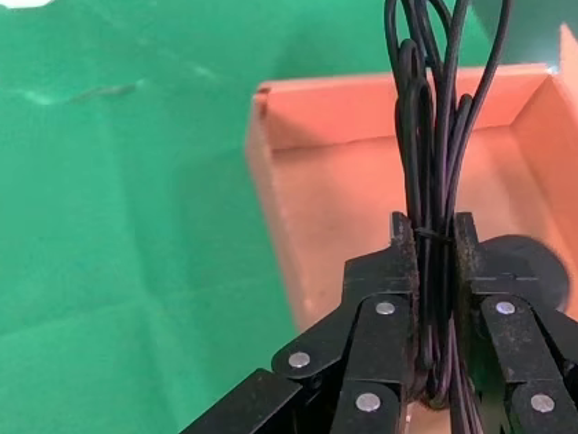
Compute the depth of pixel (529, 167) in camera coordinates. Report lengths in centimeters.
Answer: 35.1 cm.
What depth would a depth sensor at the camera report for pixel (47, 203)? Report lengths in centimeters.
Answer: 28.6 cm.
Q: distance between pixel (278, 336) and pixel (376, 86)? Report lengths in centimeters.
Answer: 12.9 cm.
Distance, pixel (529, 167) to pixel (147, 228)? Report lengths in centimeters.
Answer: 22.2 cm.
